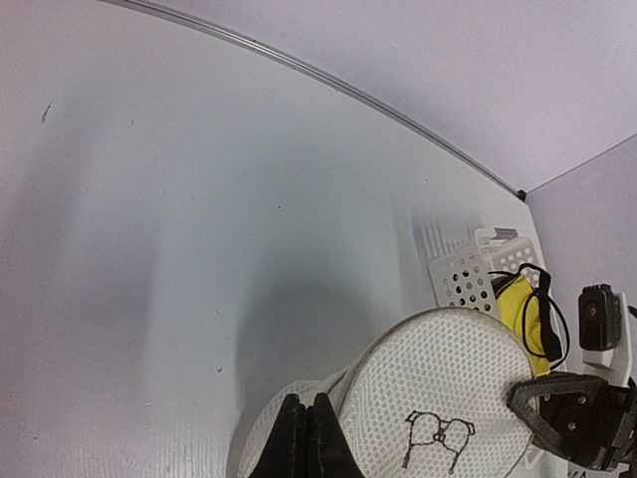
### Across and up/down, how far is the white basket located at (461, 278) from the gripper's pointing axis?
right 17.4cm; down 11.4cm

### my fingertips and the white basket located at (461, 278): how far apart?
32.1cm

